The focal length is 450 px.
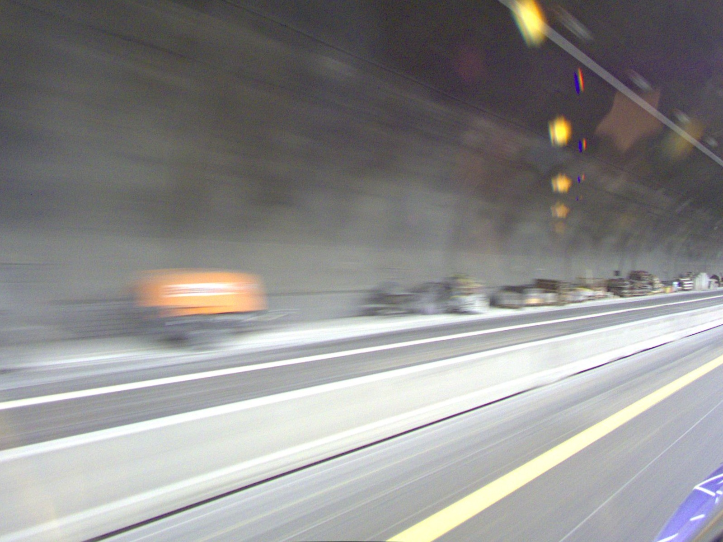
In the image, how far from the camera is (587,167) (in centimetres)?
1966

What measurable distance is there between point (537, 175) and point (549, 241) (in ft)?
15.5

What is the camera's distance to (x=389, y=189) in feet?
45.1

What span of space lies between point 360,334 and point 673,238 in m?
33.3

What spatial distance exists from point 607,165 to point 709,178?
12.5 metres

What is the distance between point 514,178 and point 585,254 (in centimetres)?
988

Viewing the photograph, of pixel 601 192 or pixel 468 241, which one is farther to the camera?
pixel 601 192

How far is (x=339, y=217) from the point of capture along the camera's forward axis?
12915 millimetres

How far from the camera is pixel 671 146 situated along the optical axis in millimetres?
21373

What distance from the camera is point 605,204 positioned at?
922 inches

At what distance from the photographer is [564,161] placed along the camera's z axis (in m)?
18.3

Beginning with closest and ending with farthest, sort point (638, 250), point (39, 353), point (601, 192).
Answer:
point (39, 353) → point (601, 192) → point (638, 250)

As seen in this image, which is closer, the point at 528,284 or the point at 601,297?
the point at 528,284

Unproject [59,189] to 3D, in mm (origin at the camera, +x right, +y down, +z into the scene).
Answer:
(-5735, -1491, 8337)

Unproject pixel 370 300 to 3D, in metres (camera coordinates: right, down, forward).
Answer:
(0.26, 0.85, 13.80)

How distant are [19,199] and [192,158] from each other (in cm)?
325

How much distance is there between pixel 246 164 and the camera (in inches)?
414

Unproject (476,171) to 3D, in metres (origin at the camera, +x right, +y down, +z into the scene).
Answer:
(4.01, -3.32, 15.68)

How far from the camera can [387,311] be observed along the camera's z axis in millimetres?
12833

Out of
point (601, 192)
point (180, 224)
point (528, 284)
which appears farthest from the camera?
point (601, 192)

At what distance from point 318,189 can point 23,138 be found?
6.50 meters

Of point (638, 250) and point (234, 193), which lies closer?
point (234, 193)

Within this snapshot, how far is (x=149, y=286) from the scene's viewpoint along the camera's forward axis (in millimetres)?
7970
